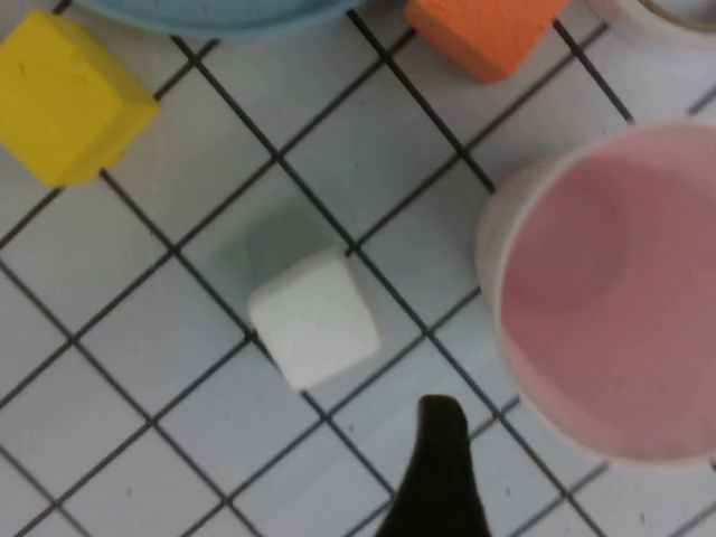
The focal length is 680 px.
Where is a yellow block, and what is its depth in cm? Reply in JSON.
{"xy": [73, 95], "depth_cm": 19.8}
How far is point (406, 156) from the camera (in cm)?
23.5
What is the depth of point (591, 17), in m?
0.227
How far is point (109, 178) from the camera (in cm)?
23.8
